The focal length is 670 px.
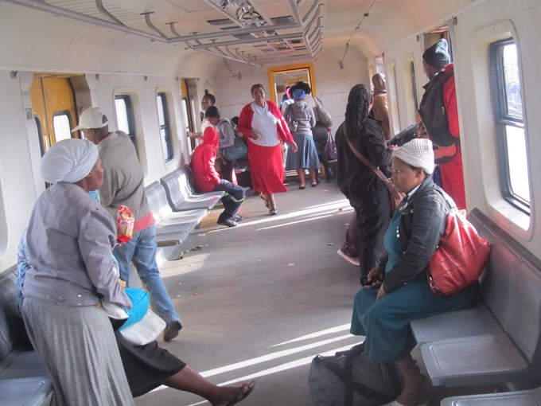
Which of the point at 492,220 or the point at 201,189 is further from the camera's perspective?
the point at 201,189

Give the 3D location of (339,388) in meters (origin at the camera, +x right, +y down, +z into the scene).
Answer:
(0.43, 1.16, 4.20)

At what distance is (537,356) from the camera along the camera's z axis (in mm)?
3346

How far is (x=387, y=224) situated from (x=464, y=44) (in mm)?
1729

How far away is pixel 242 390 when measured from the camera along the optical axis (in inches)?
181

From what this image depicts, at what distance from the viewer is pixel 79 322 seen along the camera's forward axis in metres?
3.61

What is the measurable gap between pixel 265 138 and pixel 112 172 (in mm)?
6097

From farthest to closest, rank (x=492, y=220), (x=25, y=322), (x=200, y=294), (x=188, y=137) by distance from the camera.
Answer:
(x=188, y=137) > (x=200, y=294) > (x=492, y=220) > (x=25, y=322)

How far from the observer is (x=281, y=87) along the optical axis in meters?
38.3

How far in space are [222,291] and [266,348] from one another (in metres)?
1.93

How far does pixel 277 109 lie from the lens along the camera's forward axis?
11250 mm

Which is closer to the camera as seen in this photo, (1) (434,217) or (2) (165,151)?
(1) (434,217)

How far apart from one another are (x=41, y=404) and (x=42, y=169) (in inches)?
52.3

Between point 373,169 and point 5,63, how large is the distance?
3201mm

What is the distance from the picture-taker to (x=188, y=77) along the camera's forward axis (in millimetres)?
13078

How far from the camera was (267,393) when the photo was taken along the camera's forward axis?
472 centimetres

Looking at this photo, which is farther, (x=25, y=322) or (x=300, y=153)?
(x=300, y=153)

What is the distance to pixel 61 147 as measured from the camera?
3713 millimetres

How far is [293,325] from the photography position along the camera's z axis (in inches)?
236

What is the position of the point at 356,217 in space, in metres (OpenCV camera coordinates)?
(0.91, 0.16, 7.16)

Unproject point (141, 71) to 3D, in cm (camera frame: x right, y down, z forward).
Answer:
(-183, -187, 952)

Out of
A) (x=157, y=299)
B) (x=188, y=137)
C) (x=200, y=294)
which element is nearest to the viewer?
(x=157, y=299)

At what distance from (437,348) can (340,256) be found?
15.0ft
